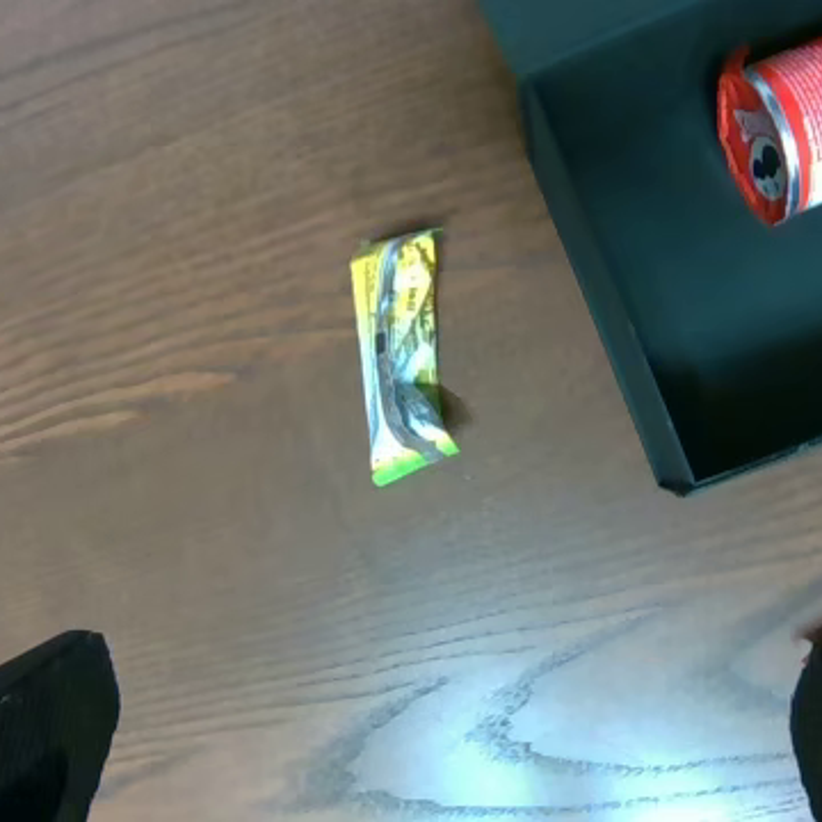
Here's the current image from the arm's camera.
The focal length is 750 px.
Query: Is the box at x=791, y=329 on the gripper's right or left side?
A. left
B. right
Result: B
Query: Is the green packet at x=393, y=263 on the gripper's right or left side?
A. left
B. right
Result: A
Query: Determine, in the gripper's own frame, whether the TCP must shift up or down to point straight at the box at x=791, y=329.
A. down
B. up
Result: A
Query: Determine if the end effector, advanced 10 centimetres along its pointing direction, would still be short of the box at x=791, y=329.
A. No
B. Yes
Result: B
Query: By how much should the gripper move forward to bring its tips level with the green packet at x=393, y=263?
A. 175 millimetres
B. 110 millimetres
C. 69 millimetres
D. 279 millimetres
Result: D
